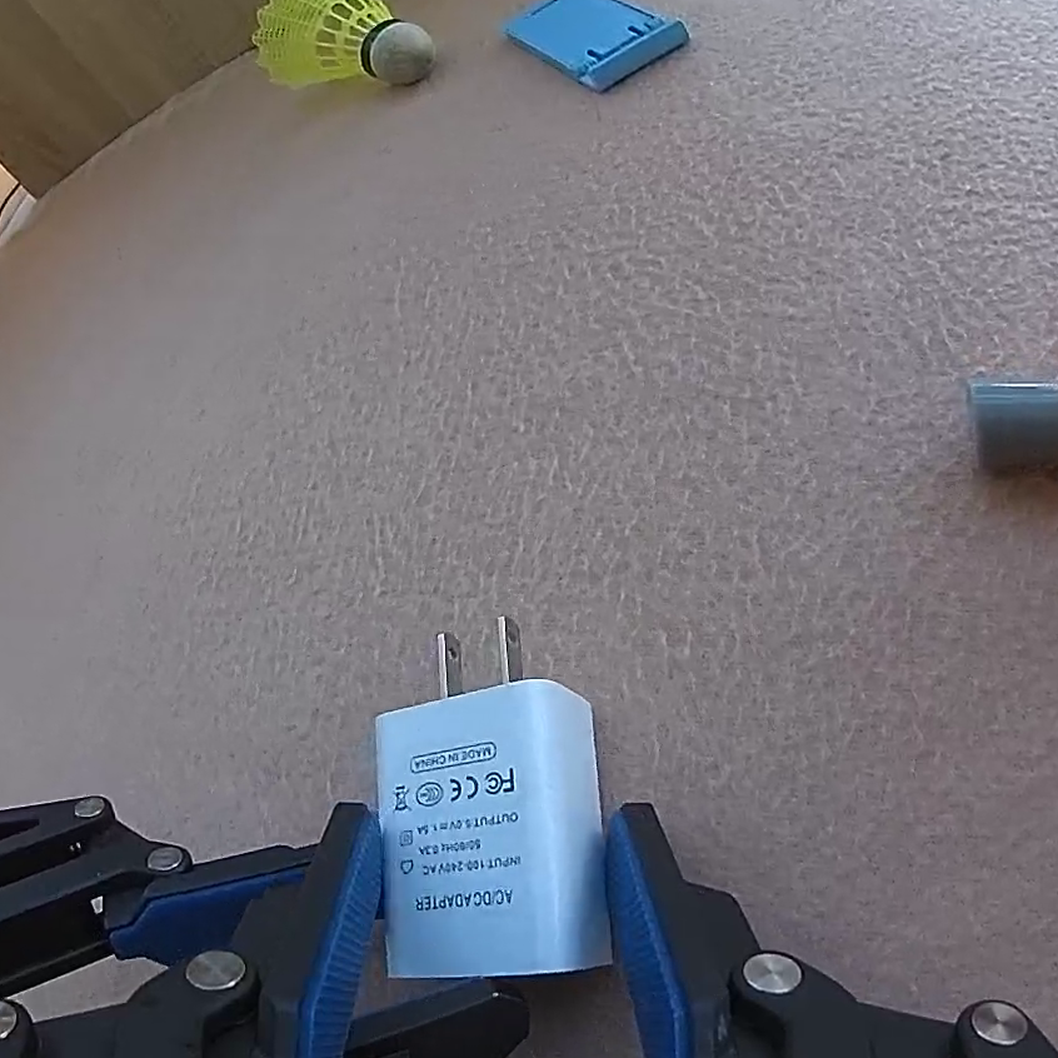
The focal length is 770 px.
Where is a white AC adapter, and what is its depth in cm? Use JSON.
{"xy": [490, 839], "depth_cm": 11.3}
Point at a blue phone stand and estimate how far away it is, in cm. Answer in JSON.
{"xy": [595, 34], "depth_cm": 19.4}
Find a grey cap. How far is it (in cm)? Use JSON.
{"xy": [1019, 427], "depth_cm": 9.8}
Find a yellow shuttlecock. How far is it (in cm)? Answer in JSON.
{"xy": [338, 28], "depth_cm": 23.5}
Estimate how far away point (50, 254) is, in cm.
42.2
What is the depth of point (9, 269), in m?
0.477
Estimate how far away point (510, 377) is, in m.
0.171
